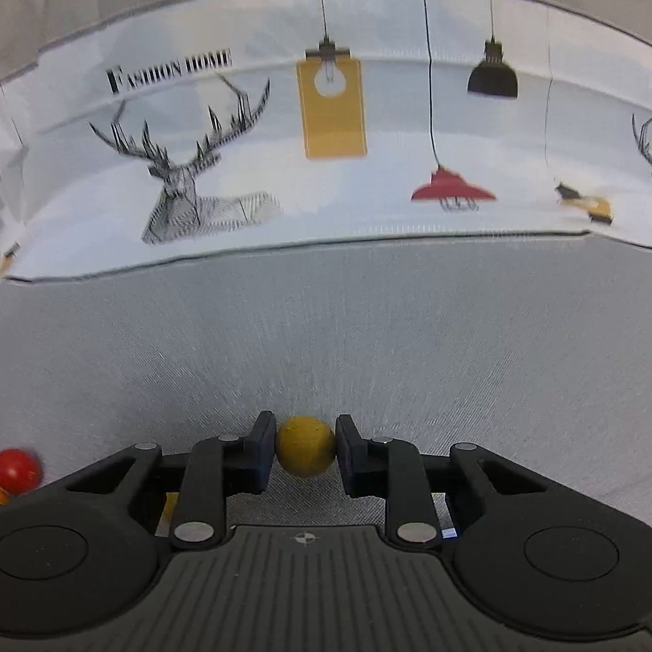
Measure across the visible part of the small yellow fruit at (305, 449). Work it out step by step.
True size ≈ 2.2 cm
Opposite edges: (305, 416), (305, 477)
Size in pixels = 477 − 416 = 61 px
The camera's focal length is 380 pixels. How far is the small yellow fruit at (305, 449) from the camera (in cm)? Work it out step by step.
Distance from the camera = focal length × true size ÷ size in pixels = 380 × 2.2 ÷ 61 = 13.7 cm
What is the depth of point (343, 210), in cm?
30.0
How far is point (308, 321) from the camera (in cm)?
23.7
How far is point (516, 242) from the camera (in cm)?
26.1
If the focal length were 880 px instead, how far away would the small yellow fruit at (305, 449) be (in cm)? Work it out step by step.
Distance from the camera = focal length × true size ÷ size in pixels = 880 × 2.2 ÷ 61 = 31.7 cm
